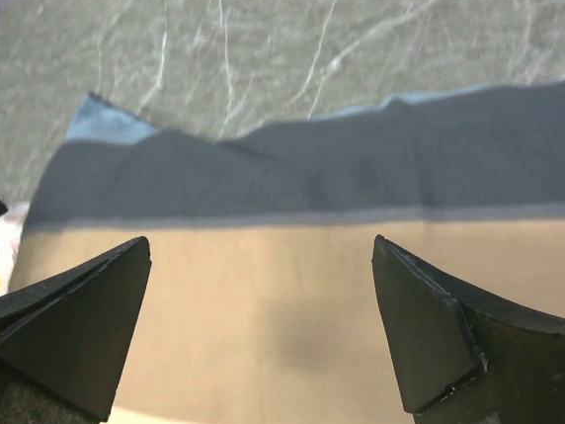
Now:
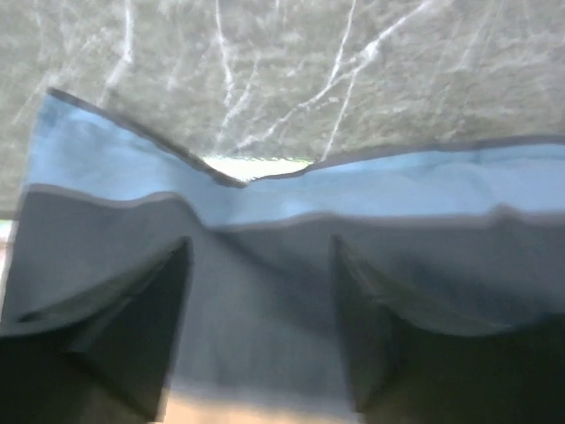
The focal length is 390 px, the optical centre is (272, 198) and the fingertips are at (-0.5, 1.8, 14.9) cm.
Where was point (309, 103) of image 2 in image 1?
[289, 103]
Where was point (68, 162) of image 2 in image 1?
[95, 130]
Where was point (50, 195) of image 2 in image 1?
[79, 143]
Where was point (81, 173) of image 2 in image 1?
[102, 134]
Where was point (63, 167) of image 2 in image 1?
[91, 131]
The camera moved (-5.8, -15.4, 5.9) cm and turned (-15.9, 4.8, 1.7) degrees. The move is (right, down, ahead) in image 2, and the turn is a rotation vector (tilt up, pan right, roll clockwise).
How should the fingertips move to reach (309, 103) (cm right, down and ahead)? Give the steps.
Same point in image 1: (289, 103)
Lens distortion: small
Corrected for the turn = (289, 103) rotated by (15.9, -4.8, -1.7) degrees = (251, -24)
Shift in y = -24 - 103 = -127 px
Pixels from centre = -24 - 198 = -222 px
Depth = (focal length * move down - pixels from centre * move ahead) / shift = (390 * (-15.4) - (-222) * 5.9) / (-127) = (-6006 - (-1309.8)) / (-127) = -4696.2 / (-127) = 37.0 cm
Right of the camera = (x - centre x) * depth / focal length = (309 - 272) * 37.0 / 390 = 3.5 cm
Down from the camera = (y - centre y) * depth / focal length = (103 - 198) * 37.0 / 390 = -9.0 cm
From the fingertips = (right, down, depth) - fingertips = (3.5, -9.0, 37.0) - (-0.5, 1.8, 14.9) = (4.0, -10.8, 22.1) cm
If I closed now, would that point be between the fingertips? no
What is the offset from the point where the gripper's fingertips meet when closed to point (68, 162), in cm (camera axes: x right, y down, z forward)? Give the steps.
Same point in image 1: (95, 130)
Lens distortion: small
Corrected for the turn = (95, 130) rotated by (15.9, -4.8, -1.7) degrees = (30, 10)
Shift in y = 10 - 162 = -152 px
Pixels from centre = 10 - 198 = -188 px
Depth = (focal length * move down - pixels from centre * move ahead) / shift = (390 * (-15.4) - (-188) * 5.9) / (-152) = (-6006 - (-1109.2)) / (-152) = -4896.8 / (-152) = 32.2 cm
Right of the camera: about -17.0 cm
Down from the camera: about -3.0 cm
From the fingertips = (right, down, depth) - fingertips = (-17.0, -3.0, 32.2) - (-0.5, 1.8, 14.9) = (-16.5, -4.8, 17.3) cm
If I closed now, would that point be between the fingertips? no
